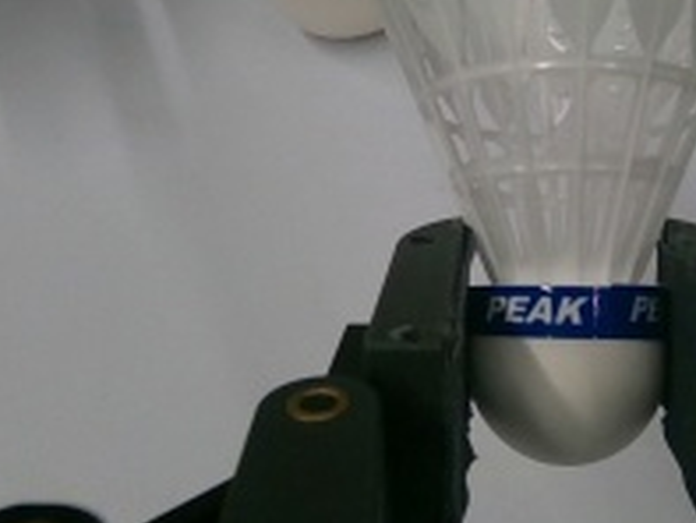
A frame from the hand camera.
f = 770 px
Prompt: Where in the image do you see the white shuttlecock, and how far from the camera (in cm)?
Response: (x=570, y=65), 7.0 cm

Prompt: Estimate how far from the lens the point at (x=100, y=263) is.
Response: About 28.8 cm

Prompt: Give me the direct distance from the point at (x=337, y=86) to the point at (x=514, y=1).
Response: About 23.4 cm

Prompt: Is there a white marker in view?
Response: No

